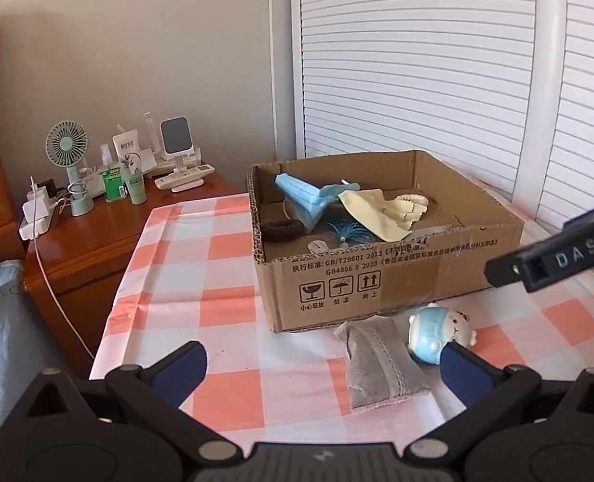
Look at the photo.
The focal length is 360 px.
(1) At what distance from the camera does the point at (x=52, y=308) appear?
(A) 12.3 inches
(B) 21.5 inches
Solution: (B)
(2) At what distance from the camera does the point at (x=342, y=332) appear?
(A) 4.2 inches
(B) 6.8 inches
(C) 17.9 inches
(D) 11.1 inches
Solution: (D)
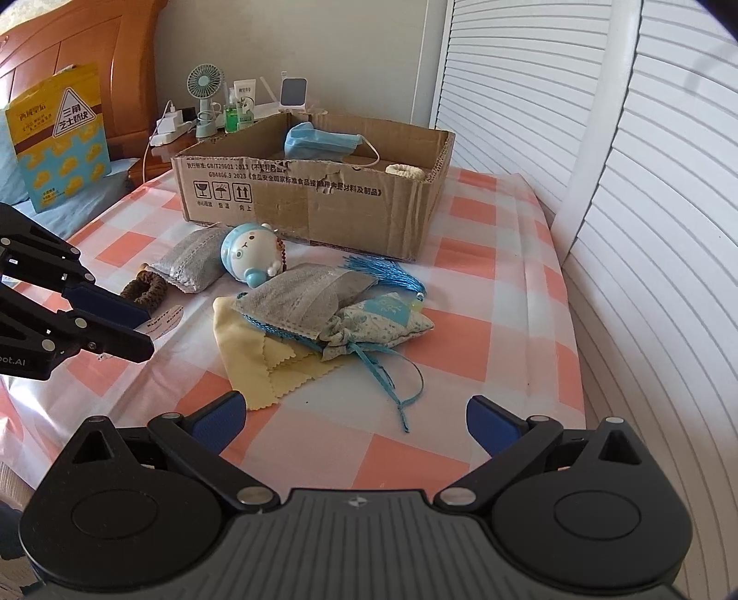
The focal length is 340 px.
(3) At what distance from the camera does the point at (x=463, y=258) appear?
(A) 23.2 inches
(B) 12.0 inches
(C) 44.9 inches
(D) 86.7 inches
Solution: (B)
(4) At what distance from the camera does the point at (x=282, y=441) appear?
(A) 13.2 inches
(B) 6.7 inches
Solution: (B)
